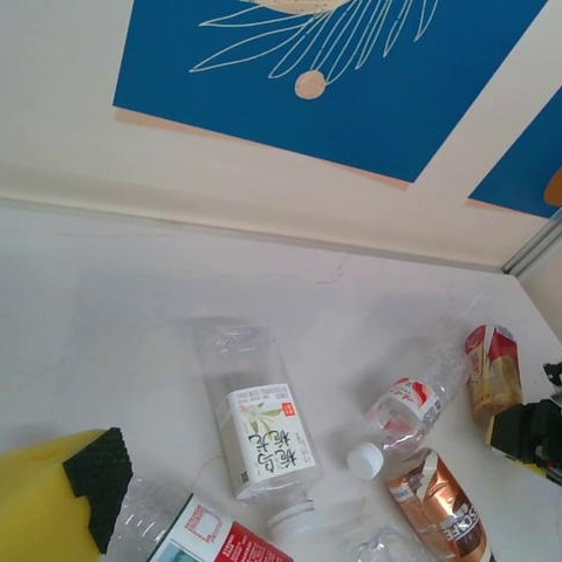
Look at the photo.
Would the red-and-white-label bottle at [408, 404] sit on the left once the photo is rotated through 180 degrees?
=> yes
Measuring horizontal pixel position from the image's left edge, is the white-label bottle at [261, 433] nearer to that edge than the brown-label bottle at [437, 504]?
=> yes
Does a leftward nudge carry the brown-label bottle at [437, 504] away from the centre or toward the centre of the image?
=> toward the centre
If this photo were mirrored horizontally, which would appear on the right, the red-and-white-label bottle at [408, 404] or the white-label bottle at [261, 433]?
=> the white-label bottle
